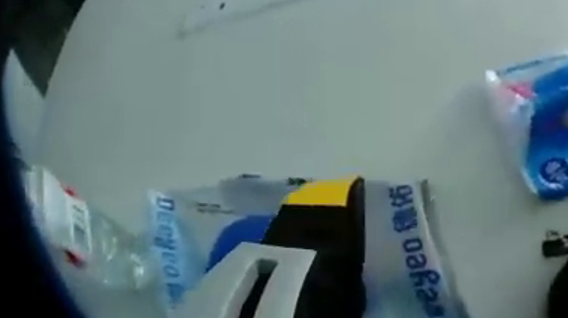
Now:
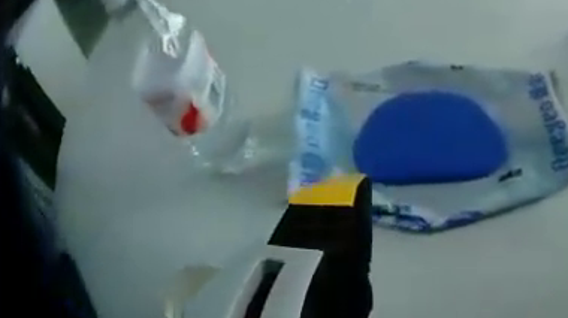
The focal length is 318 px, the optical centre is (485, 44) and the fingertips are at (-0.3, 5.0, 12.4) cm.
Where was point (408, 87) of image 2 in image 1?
[248, 207]
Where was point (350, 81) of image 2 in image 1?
[192, 200]
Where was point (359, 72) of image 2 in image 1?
[200, 186]
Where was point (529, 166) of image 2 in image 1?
out of view
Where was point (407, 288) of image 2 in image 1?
out of view
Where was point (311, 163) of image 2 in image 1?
[176, 293]
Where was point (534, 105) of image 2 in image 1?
[397, 240]
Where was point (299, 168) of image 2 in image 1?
[168, 298]
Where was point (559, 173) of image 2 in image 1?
out of view
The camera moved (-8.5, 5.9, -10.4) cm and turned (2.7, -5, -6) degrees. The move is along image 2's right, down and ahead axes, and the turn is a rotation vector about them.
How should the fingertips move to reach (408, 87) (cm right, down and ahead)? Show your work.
Same point in image 1: (248, 207)
Lens distortion: too large to triangulate
Depth: about 24.6 cm
Right of the camera: about -6.1 cm
Down from the camera: about 3.4 cm
Offset = (right, down, depth) - fingertips = (-6.1, 3.4, 24.6) - (-0.3, 5.0, 12.4) = (-5.8, -1.6, 12.2) cm
Between the fingers? no
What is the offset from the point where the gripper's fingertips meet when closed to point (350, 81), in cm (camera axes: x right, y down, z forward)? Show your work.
Same point in image 1: (192, 200)
Lens distortion: too large to triangulate
Depth: about 23.8 cm
Right of the camera: about -10.9 cm
Down from the camera: about 3.0 cm
Offset = (right, down, depth) - fingertips = (-10.9, 3.0, 23.8) - (-0.3, 5.0, 12.4) = (-10.6, -2.0, 11.4) cm
Between the fingers? no
